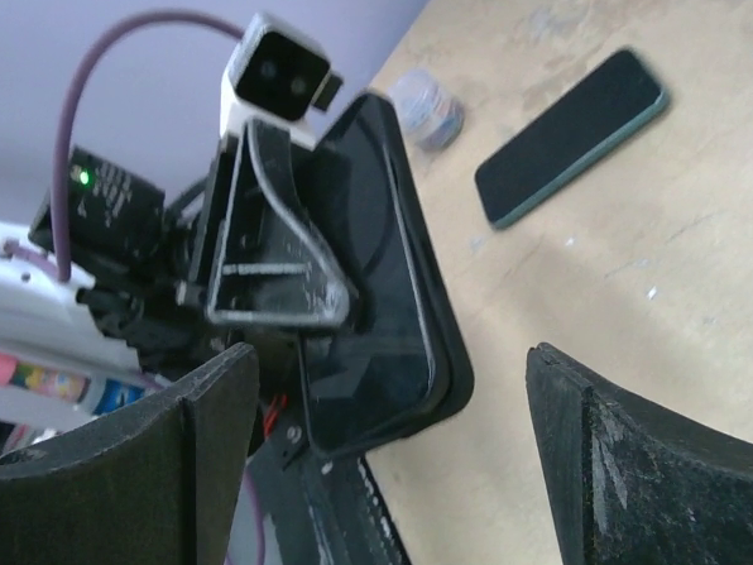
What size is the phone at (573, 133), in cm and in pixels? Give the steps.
True size ≈ 14.4 cm
Endpoints: (482, 207), (650, 73)
Size in the image = √((650 - 482)² + (207 - 73)²) = 215 px
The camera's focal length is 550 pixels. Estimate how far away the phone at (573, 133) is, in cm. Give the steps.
Distance = focal length · true size / size in the image = 550 · 14.4 / 215 = 36.8 cm
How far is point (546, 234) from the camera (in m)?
0.382
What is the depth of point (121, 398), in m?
0.805
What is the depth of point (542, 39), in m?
0.465
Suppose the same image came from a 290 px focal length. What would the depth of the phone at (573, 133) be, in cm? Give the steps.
Distance = focal length · true size / size in the image = 290 · 14.4 / 215 = 19.4 cm
